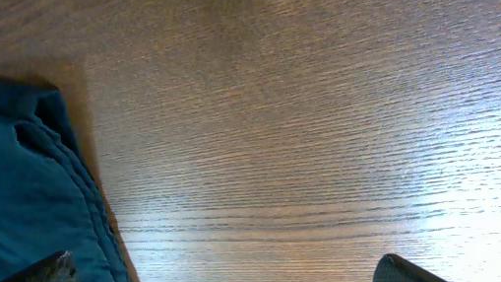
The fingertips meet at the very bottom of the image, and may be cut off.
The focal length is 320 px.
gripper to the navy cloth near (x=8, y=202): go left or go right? That's left.
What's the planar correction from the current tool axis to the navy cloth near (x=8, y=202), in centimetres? It's 18.0 centimetres left and 7.5 centimetres down.
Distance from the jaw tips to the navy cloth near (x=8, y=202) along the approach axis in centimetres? 14.7 centimetres ahead.
